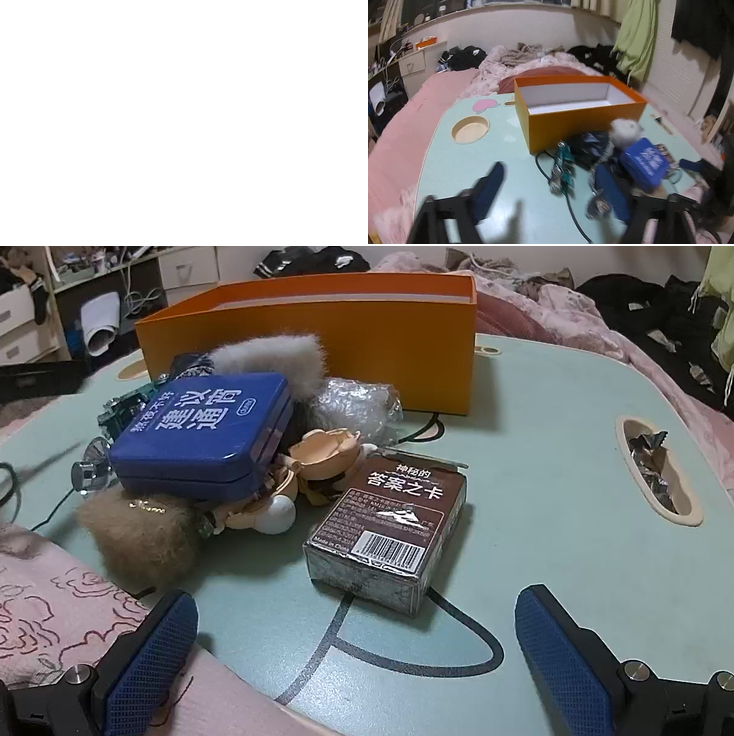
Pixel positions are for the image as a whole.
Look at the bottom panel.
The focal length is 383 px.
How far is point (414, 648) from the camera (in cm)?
11.2
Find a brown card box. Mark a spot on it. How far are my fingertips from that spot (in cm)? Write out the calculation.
Where the fingertips would meet: pixel (359, 585), depth ≈ 12.9 cm
Brown card box: pixel (385, 533), depth ≈ 12.7 cm
Forward = object depth - fingertip depth = 12.7 - 12.9 = -0.2 cm
Right of the fingertips ≈ 0.9 cm
Down from the fingertips ≈ -1.9 cm
Straight-line distance = sqrt(forward^2 + right^2 + down^2) = sqrt((-0.2)^2 + 0.9^2 + (-1.9)^2) = 2.1 cm
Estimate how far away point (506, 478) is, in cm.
17.5
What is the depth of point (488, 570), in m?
0.13
